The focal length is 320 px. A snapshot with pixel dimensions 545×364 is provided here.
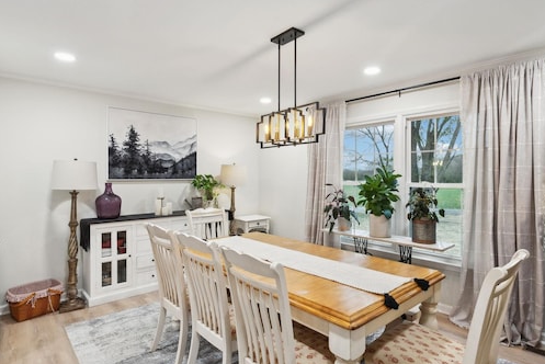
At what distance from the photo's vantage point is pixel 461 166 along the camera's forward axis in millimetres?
3099

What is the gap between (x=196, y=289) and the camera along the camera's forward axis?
202 centimetres

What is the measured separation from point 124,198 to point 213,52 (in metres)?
2.25

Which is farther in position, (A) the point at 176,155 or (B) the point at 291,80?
(A) the point at 176,155

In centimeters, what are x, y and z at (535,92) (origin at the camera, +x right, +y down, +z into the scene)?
(208, -70, 250)

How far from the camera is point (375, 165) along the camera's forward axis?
3806 millimetres

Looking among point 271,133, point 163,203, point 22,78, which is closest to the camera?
point 271,133

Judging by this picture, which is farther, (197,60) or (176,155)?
(176,155)

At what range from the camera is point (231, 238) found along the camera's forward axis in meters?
3.12

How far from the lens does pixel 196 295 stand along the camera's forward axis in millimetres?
2056

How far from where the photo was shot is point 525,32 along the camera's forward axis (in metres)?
2.24

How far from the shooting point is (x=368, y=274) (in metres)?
2.03

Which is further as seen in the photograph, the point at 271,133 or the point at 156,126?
the point at 156,126

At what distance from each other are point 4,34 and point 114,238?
2062 millimetres

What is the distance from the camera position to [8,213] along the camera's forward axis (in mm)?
3299

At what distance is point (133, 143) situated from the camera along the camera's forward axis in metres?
4.03

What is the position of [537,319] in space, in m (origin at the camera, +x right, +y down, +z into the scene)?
(2.09, 1.08, 2.45)

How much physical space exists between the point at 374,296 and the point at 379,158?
7.82 ft

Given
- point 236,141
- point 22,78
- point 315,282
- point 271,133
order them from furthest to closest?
point 236,141
point 22,78
point 271,133
point 315,282

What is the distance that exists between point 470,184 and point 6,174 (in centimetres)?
449

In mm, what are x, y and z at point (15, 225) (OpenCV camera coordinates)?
(-2625, 449, 3338)

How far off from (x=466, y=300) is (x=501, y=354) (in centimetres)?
54

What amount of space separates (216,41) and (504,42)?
2.18 metres
